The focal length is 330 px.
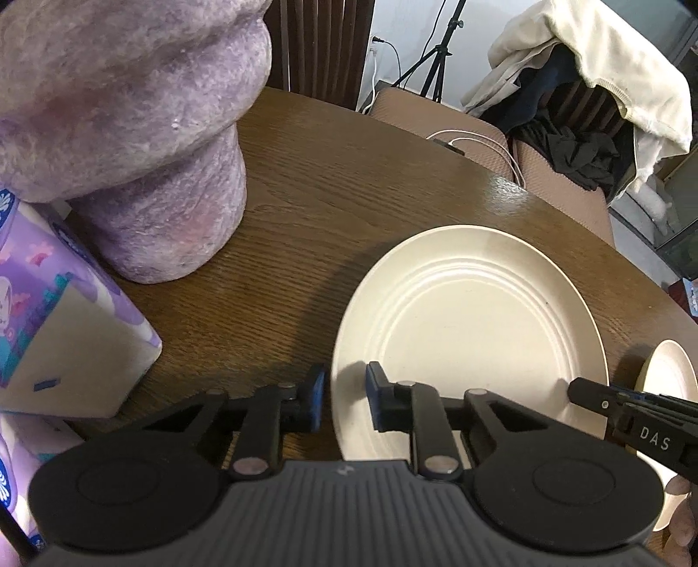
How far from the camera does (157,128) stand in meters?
0.077

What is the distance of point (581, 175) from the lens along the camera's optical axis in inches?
28.61

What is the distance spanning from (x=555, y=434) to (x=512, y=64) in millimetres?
962

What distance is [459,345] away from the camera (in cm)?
18.2

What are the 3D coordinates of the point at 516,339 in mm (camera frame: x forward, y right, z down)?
(191, 110, 31)

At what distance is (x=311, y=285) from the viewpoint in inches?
7.62

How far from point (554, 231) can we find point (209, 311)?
0.961 ft

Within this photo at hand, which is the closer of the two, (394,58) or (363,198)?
(363,198)

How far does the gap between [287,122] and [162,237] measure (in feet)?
0.527

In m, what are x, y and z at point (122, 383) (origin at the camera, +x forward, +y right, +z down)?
(0.128, -0.110, 0.045)

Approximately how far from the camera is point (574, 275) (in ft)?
0.795

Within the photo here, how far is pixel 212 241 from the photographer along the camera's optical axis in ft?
0.559

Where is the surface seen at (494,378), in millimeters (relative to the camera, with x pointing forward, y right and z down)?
(178, 89, 52)

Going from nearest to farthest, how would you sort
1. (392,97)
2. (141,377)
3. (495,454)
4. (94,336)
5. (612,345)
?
(495,454), (94,336), (141,377), (612,345), (392,97)

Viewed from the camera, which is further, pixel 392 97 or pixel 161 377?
pixel 392 97

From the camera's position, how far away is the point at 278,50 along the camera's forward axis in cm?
33.2

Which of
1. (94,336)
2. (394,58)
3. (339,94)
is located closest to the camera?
(94,336)

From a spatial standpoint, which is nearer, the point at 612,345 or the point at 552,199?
the point at 612,345

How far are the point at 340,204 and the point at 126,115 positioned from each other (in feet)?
0.537

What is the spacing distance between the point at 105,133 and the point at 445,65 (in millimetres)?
1383

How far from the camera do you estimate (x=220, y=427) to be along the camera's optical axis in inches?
3.27

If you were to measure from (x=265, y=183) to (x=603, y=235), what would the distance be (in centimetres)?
90.1

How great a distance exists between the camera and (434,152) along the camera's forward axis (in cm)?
26.3
